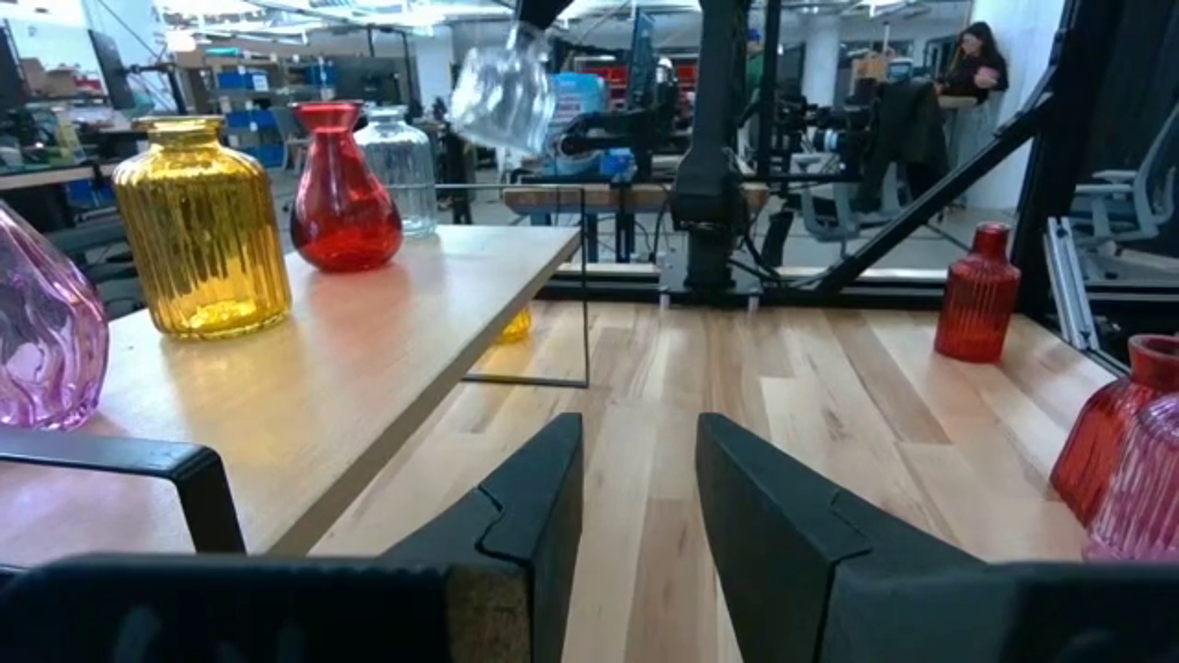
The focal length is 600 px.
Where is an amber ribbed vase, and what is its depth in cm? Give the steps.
Position in the image: (190, 186)
Endpoints: (178, 119), (221, 336)
Size in pixels = √((221 - 178)² + (336 - 119)²) = 221 px
Actual size ≈ 9.4 cm
Depth = focal length · actual size / size in pixels = 600 · 9.4 / 221 = 25.5 cm
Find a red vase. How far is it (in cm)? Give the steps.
Position in the image: (345, 220)
Endpoints: (346, 102), (346, 269)
Size in pixels = 269 - 102 = 167 px
Actual size ≈ 10.3 cm
Depth = focal length · actual size / size in pixels = 600 · 10.3 / 167 = 37.0 cm
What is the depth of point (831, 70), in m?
3.553
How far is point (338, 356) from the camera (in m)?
0.253
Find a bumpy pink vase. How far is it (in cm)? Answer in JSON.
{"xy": [56, 341], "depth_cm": 18.6}
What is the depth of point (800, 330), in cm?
66.0
